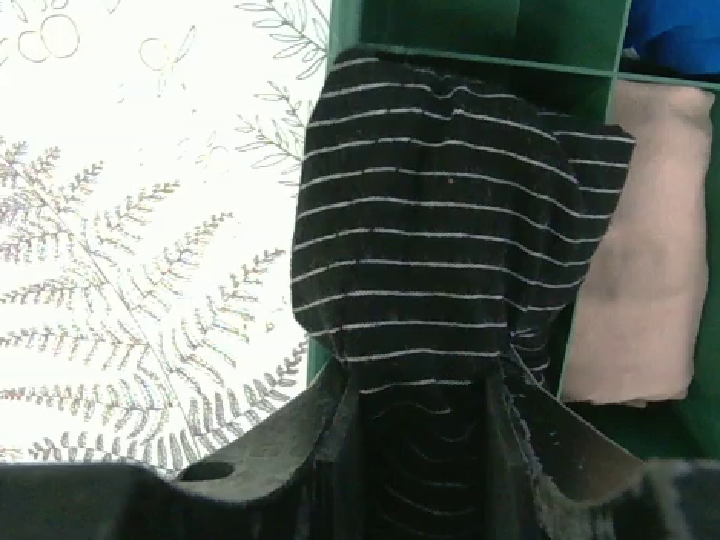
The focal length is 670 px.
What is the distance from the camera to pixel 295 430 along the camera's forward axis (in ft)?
0.299

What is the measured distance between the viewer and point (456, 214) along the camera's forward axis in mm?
116

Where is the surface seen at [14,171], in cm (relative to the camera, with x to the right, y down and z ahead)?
(-9.7, -2.8, 19.7)

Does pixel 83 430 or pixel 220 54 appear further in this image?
pixel 83 430

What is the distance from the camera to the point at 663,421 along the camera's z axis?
0.203 metres

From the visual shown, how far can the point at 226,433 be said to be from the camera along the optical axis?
23.5 cm

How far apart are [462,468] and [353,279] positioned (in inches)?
1.54

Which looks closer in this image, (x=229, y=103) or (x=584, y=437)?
(x=584, y=437)

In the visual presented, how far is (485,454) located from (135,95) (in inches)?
5.71

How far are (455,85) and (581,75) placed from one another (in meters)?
0.053

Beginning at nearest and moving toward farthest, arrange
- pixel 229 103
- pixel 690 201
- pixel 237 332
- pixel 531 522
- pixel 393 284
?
pixel 531 522, pixel 393 284, pixel 690 201, pixel 229 103, pixel 237 332

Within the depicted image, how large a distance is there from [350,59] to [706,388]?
0.148 meters

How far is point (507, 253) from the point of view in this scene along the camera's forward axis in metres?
0.119

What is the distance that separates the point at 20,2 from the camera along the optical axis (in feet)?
0.603

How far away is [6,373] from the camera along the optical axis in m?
0.217

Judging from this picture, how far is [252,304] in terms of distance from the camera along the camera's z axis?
220 millimetres

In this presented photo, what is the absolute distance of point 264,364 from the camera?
22.8 cm

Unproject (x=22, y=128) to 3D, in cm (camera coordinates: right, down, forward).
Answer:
(-9.3, -4.0, 19.4)

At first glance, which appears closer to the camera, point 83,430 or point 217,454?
point 217,454

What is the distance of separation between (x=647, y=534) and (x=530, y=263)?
8.7 centimetres

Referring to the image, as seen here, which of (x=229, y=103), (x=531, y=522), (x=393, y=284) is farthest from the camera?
(x=229, y=103)

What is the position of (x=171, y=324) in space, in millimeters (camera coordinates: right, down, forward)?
(-59, 17, 219)

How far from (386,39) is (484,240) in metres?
0.096
